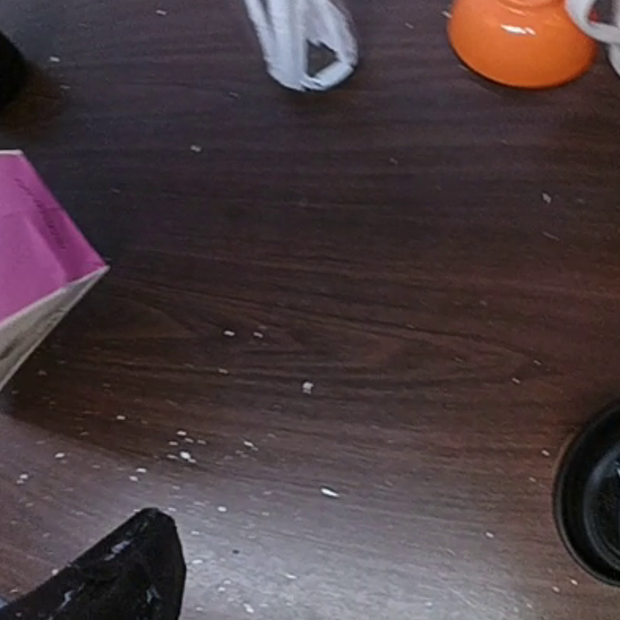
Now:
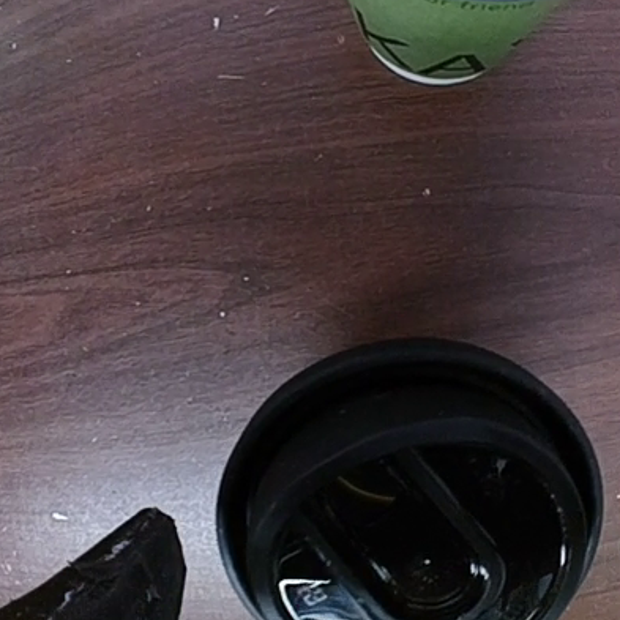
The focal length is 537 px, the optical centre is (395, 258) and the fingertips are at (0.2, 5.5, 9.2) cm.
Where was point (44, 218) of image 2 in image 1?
[399, 286]
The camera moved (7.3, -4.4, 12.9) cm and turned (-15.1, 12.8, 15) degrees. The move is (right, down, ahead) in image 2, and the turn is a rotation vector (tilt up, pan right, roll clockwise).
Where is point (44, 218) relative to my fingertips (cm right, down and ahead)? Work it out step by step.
Match in image 1: (399, 286)
Lens distortion: too large to triangulate
Depth ≈ 19.7 cm
Right of the camera ≈ -15.1 cm
Down from the camera ≈ -1.7 cm
From the fingertips = (right, down, depth) - fingertips = (-15.1, -1.7, 19.7) - (0.2, 5.5, 9.2) = (-15.3, -7.2, 10.5) cm
Between the fingers? no
